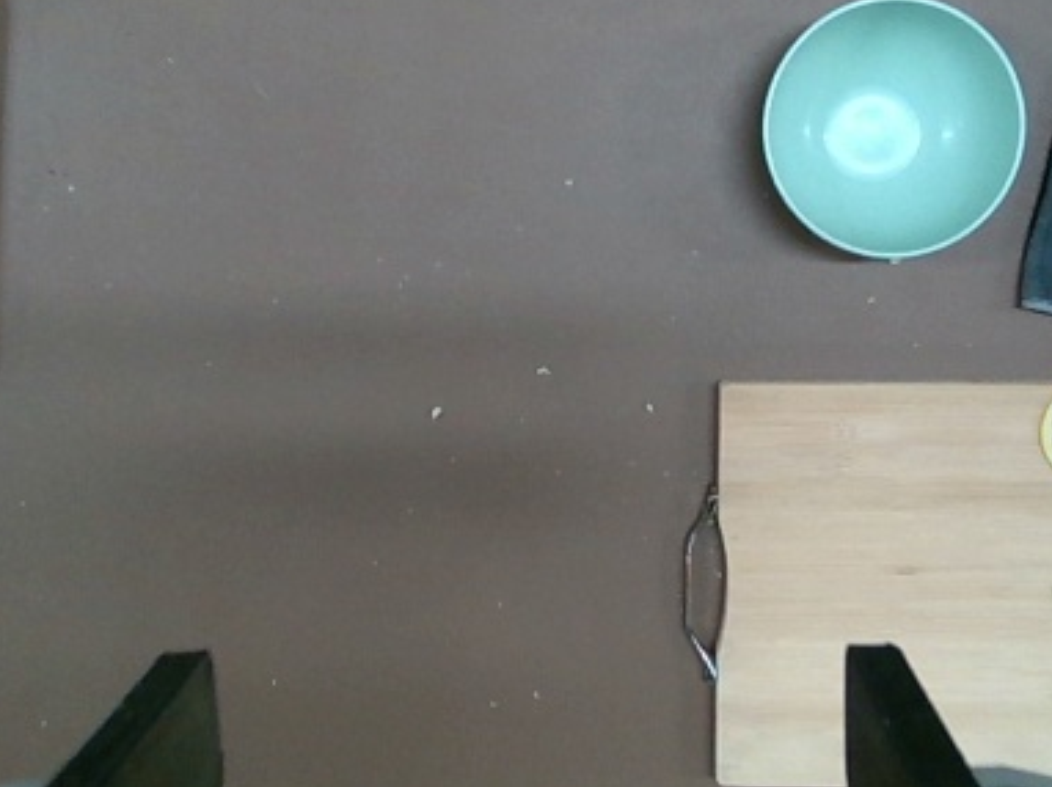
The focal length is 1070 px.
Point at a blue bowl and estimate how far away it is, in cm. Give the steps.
Position in the image: (893, 114)
Edge pixels: (764, 127), (1023, 127)
Size in the image = 1023 - 764 = 259 px
Physical size ≈ 13.2 cm
Depth = focal length · physical size / size in the image = 1070 · 13.2 / 259 = 54.5 cm
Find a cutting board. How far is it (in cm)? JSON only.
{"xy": [893, 513], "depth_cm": 59.4}
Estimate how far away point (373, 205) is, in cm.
60.3
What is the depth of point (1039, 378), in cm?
59.9
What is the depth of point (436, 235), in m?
0.60
